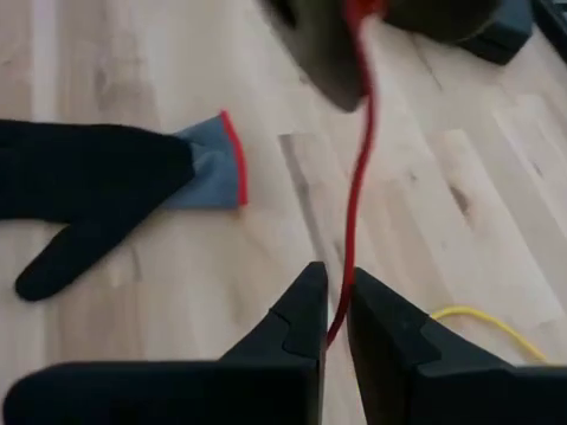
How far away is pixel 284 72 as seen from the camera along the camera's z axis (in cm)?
34.8

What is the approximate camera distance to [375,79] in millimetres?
361

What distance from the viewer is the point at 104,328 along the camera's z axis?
0.758 feet

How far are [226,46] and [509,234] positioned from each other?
0.295 meters

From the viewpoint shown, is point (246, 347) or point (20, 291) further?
point (20, 291)

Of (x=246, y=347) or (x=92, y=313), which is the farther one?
(x=92, y=313)

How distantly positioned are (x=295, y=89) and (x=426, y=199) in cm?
14.9

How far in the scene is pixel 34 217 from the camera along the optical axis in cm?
25.0

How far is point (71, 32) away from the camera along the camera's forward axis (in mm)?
333

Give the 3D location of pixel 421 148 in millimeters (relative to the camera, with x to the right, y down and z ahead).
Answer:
(122, -56, 330)

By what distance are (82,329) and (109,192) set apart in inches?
3.43

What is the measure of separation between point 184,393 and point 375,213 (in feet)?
0.888

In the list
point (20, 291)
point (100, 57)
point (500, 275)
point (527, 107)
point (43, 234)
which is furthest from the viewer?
point (527, 107)

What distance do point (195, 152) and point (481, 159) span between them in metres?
0.248

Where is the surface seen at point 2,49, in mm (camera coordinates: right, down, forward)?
(-224, -131, 315)

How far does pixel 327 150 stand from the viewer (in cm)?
31.4

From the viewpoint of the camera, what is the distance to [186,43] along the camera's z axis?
34.6 centimetres

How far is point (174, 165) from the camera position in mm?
268

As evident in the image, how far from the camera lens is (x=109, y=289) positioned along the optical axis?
0.242 metres

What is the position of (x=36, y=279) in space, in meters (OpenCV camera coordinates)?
(-0.145, 0.040, 0.229)

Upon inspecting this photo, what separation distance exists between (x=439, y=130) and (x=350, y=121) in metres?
0.084

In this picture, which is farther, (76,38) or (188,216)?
(76,38)

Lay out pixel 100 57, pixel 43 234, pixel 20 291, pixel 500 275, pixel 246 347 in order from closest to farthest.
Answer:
pixel 246 347, pixel 20 291, pixel 43 234, pixel 500 275, pixel 100 57
